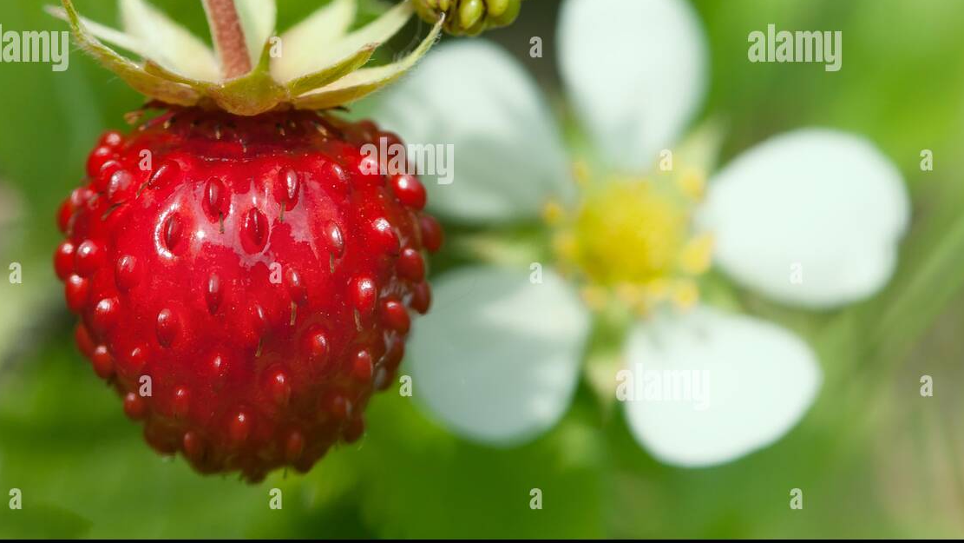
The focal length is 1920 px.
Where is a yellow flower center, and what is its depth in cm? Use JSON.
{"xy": [633, 240], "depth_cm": 7.3}
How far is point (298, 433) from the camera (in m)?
0.05
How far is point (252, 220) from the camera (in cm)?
5.2
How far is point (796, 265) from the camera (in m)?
0.07
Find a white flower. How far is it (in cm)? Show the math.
Position in the image: (636, 234)
Edge pixels: (388, 98), (816, 365)
Apparent span = sqrt((816 - 388)**2 + (365 - 98)**2) = 504 px
Real span ~ 1.9 cm
Depth = focal length * real span / apparent span = 1920 * 1.9 / 504 = 7.2 cm
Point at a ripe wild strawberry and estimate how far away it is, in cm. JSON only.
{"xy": [244, 221], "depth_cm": 5.3}
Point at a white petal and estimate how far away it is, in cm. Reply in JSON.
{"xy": [809, 217], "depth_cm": 7.2}
